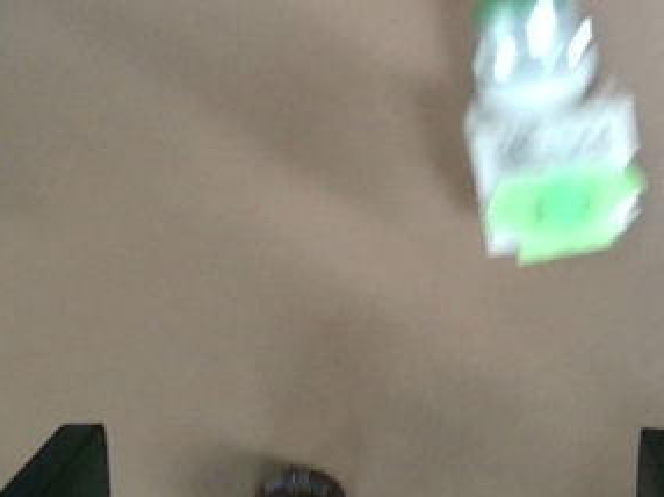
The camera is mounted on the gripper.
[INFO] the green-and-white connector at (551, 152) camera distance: 20.4 centimetres
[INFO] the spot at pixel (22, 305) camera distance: 26.3 centimetres
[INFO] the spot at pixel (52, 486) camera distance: 14.0 centimetres
